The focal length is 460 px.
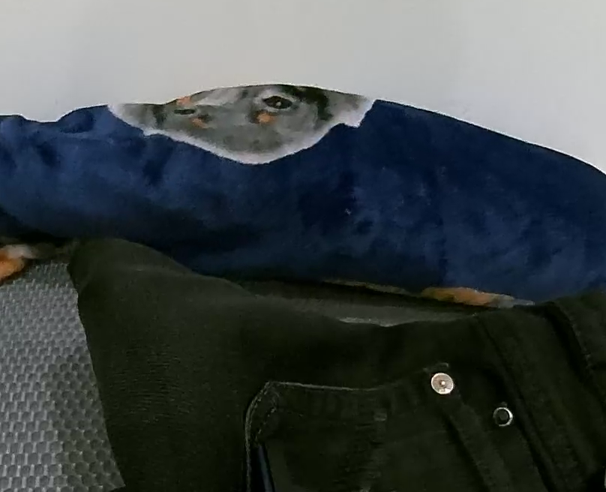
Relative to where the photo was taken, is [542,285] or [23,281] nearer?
[23,281]

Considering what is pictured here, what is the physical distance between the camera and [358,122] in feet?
0.806

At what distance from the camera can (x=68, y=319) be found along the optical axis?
0.211 m

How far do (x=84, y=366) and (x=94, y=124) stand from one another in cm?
13.5

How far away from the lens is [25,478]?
0.134 m

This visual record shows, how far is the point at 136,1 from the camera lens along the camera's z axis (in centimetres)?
25.9

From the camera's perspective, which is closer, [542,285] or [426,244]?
[426,244]

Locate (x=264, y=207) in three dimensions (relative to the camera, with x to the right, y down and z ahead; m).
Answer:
(-0.018, -0.019, 0.226)

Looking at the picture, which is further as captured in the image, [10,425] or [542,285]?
[542,285]

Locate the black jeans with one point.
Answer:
(361, 423)

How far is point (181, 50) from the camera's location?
284 mm

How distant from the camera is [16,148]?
19.8 cm

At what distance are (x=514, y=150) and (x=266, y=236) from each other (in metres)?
0.187

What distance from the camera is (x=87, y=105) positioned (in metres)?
0.285

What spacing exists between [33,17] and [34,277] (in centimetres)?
17.6

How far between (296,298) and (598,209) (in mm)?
263

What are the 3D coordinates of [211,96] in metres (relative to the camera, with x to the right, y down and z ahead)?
(-0.050, -0.089, 0.258)

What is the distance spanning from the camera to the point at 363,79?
0.323 meters

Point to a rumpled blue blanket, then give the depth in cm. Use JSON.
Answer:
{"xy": [286, 183], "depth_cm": 22.5}
